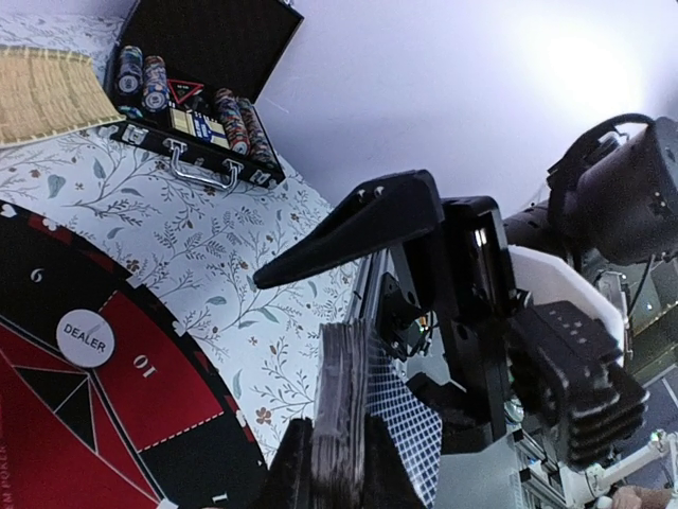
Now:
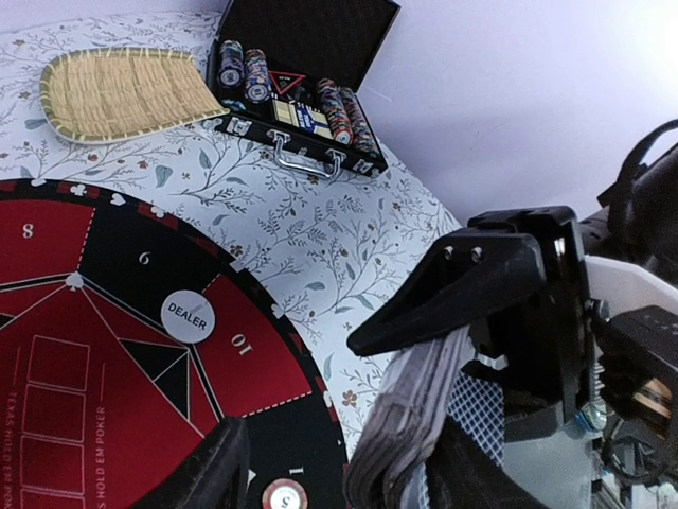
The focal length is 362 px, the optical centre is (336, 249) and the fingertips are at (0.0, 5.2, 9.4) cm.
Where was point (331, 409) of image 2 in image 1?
[245, 429]
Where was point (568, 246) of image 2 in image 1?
[489, 236]
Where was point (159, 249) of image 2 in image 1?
[52, 265]
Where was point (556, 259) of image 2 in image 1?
[477, 247]
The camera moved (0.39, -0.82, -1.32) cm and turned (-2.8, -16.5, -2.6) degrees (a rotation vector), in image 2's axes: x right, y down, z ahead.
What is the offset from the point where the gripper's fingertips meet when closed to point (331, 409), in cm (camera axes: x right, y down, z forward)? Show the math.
Same point in image 1: (245, 429)
Lens distortion: too large to triangulate
Depth ≈ 31.2 cm
Right of the camera ≈ -0.5 cm
Down from the camera ≈ 14.8 cm
Offset = (right, down, depth) − fingertips = (-0.5, 14.8, 31.2) − (0.0, 5.2, 9.4) = (-0.5, 9.6, 21.8) cm
Is that point where the fingertips would close? no
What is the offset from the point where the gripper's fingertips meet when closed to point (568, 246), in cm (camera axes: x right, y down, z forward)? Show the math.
Same point in image 1: (489, 236)
Lens distortion: too large to triangulate
Depth ≈ 12.8 cm
Right of the camera ≈ 9.6 cm
Down from the camera ≈ -0.1 cm
Offset = (right, down, depth) − fingertips = (9.6, -0.1, 12.8) − (0.0, 5.2, 9.4) = (9.6, -5.3, 3.4) cm
Is that point where the fingertips would close? no
